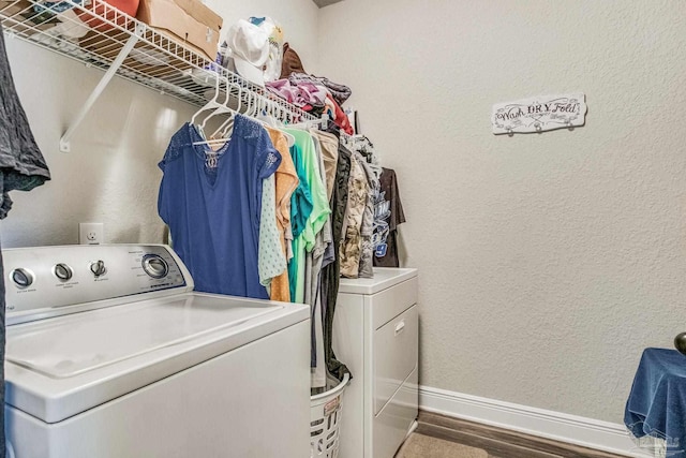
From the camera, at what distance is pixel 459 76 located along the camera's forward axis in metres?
2.11

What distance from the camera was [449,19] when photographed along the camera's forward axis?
2133 millimetres

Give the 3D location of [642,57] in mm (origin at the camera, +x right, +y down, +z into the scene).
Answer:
(1400, -801, 1746)

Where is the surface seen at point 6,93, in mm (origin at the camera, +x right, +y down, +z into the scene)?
(-605, -243, 672)

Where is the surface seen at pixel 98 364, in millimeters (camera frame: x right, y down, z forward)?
(-367, 202, 560)

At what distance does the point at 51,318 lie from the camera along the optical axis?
858mm

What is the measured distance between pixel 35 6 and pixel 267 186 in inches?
27.8

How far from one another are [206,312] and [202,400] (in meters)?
0.30

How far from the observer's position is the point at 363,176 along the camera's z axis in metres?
1.71

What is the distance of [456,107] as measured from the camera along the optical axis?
6.93 ft

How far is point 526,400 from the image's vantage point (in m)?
1.95

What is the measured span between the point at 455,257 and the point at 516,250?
0.32 meters

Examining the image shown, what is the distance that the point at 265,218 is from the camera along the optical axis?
3.59 ft

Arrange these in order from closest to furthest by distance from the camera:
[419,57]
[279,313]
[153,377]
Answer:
[153,377], [279,313], [419,57]

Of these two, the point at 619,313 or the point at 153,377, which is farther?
the point at 619,313

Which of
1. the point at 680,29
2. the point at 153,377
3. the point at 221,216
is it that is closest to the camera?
the point at 153,377

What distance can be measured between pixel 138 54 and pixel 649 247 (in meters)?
2.22

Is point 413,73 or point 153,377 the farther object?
point 413,73

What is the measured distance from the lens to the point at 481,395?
6.73ft

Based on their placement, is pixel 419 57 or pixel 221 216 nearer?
pixel 221 216

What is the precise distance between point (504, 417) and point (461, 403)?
0.22 m

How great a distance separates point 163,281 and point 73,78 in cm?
71

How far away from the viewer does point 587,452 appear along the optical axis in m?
1.78
